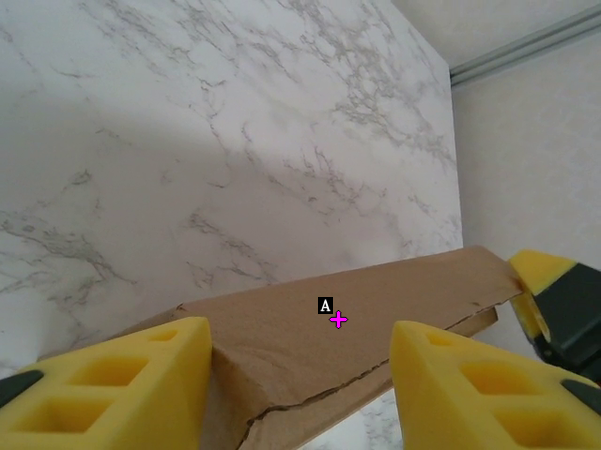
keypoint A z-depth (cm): 13.8
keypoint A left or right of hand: right
